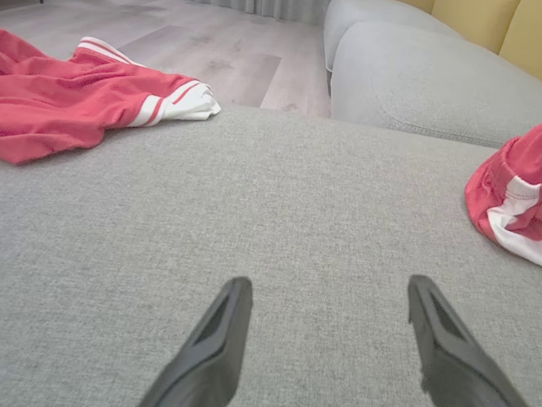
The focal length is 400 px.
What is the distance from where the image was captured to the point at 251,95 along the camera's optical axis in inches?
67.39

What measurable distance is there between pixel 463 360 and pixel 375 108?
682 millimetres

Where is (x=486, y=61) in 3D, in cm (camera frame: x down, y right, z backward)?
(-39.1, 58.9, -106.6)

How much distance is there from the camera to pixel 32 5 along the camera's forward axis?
260.0cm

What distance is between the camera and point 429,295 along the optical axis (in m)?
0.09

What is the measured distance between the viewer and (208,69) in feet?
6.39

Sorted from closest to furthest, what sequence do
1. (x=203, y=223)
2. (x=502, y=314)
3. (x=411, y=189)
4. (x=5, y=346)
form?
(x=5, y=346)
(x=502, y=314)
(x=203, y=223)
(x=411, y=189)

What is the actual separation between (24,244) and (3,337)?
0.200 feet

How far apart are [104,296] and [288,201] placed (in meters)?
0.13

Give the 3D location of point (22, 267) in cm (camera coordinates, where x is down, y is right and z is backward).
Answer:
(3.3, -12.5, -21.5)

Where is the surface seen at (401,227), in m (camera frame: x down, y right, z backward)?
(0.016, 0.089, -0.264)

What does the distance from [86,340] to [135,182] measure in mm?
129

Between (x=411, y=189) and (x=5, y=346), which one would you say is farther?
(x=411, y=189)

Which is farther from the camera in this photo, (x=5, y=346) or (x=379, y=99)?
(x=379, y=99)

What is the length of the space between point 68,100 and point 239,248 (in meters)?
0.22

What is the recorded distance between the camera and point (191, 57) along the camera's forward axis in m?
2.08

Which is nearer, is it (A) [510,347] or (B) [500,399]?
(B) [500,399]

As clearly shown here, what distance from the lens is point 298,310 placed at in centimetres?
20.0

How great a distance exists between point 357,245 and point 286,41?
277.6cm

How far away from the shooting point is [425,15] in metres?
2.08

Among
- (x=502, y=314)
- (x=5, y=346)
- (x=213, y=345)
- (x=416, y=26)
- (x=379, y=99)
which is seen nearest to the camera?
(x=213, y=345)

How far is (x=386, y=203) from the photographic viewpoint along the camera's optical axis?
288mm

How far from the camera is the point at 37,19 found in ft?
7.65
